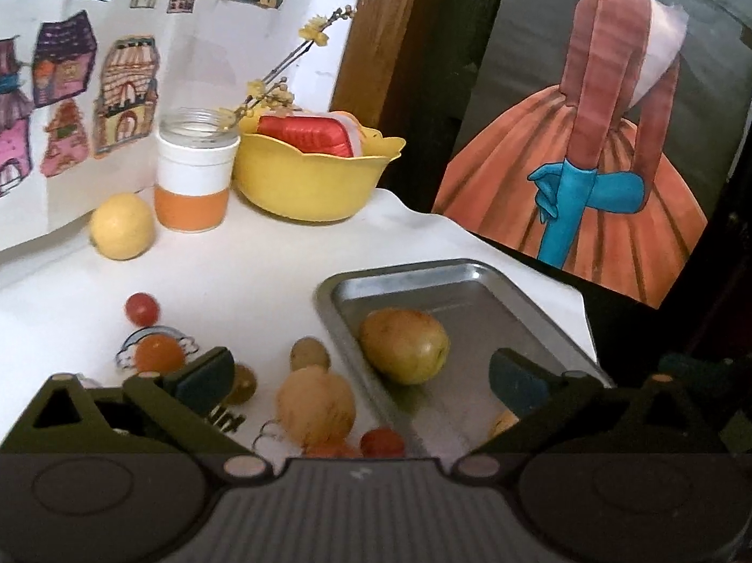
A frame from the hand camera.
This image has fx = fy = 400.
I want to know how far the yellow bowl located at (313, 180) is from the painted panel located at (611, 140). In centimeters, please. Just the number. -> 59.8
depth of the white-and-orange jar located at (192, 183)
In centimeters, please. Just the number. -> 33.4
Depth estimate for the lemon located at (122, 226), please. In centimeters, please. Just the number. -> 27.7
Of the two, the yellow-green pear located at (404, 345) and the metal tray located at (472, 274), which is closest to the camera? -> yellow-green pear
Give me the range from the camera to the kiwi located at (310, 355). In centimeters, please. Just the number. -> 24.5
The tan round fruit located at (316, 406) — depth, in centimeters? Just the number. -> 19.8
